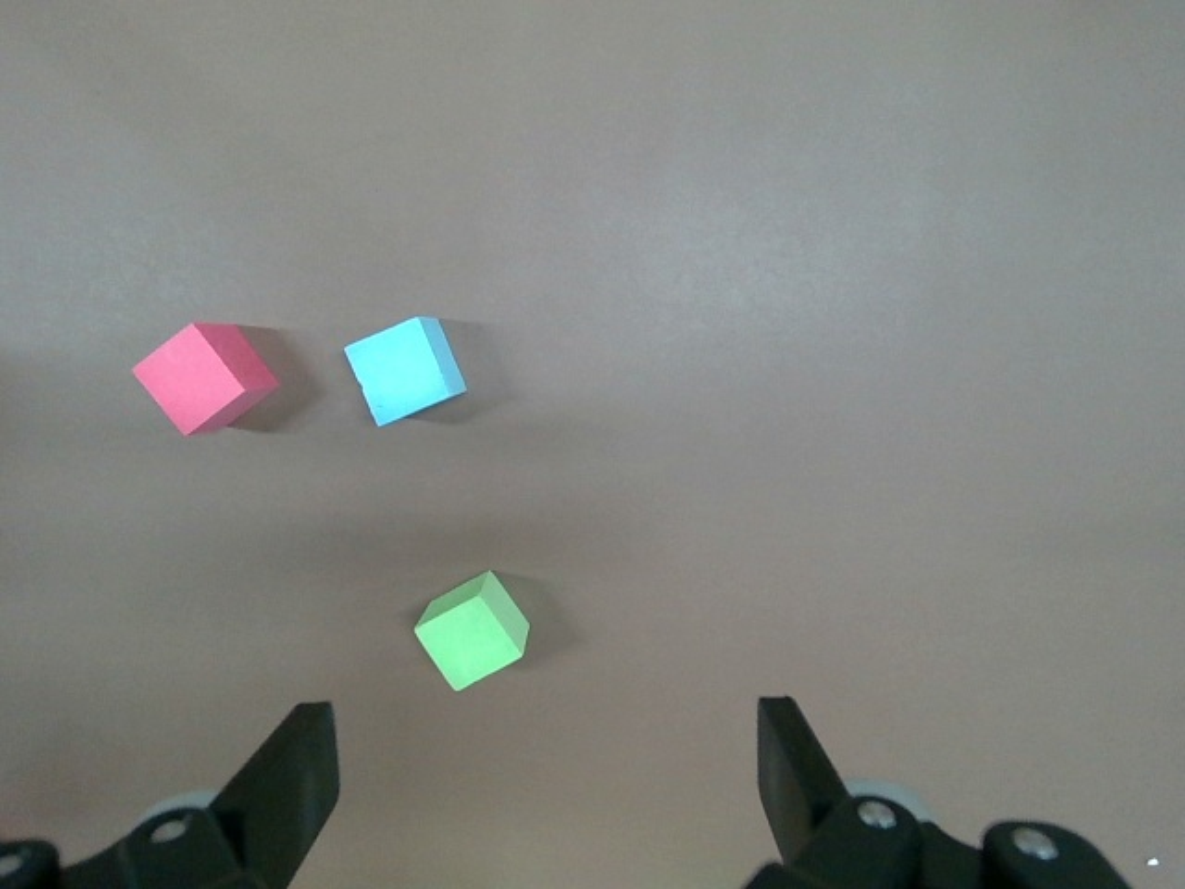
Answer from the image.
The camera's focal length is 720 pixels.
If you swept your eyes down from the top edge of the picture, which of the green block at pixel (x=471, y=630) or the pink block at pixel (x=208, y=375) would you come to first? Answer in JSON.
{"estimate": "the pink block"}

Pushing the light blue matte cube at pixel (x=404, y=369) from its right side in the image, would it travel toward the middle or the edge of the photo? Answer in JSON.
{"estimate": "the edge"}

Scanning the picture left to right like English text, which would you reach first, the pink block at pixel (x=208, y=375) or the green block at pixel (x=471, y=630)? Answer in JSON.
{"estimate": "the pink block"}

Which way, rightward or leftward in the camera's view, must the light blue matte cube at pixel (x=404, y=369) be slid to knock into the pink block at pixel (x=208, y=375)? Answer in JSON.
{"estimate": "leftward"}

